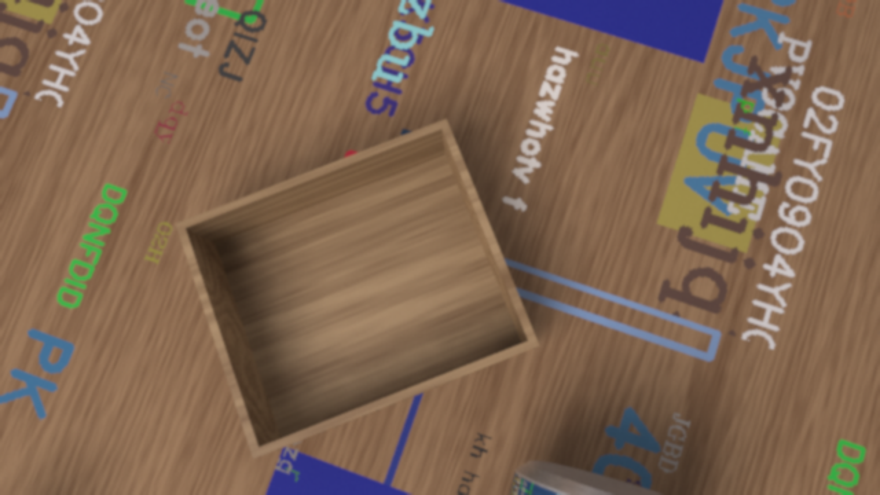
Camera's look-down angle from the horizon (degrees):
80°
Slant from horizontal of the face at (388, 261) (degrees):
0°
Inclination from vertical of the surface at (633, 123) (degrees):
90°
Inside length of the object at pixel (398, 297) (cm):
11 centimeters
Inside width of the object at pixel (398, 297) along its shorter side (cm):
9 centimeters
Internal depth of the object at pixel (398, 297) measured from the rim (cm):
4 centimeters
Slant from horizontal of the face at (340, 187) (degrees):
89°
